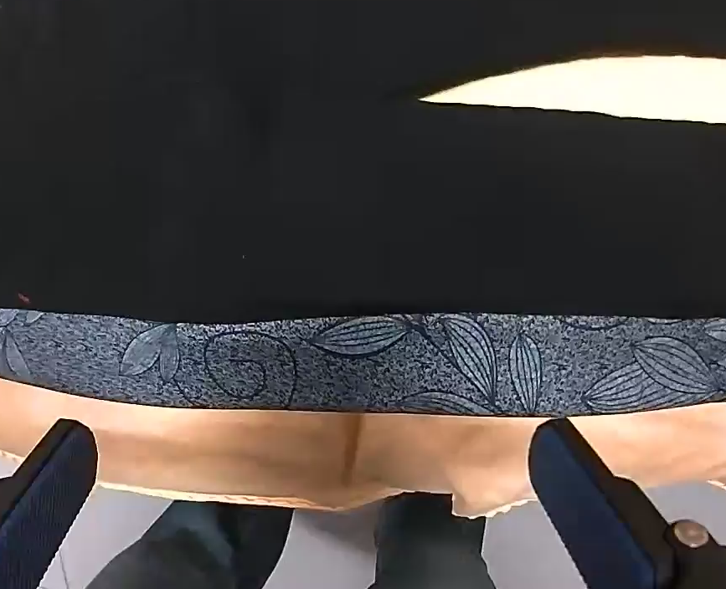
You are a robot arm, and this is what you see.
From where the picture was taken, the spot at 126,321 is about twenty-six centimetres away.
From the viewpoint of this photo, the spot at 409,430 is twenty-nine centimetres away.
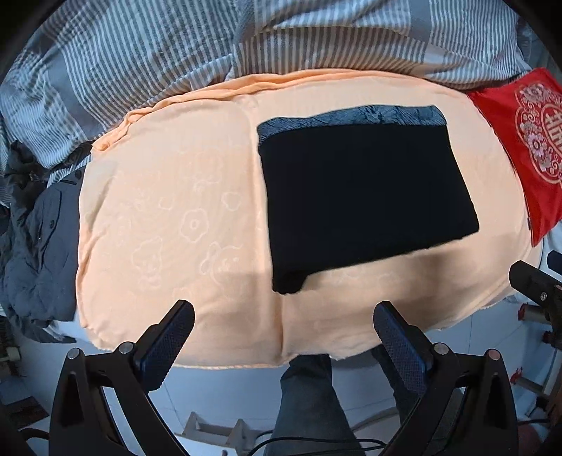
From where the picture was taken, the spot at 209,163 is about thirty-two centimetres away.
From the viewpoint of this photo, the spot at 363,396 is sixty-seven centimetres away.
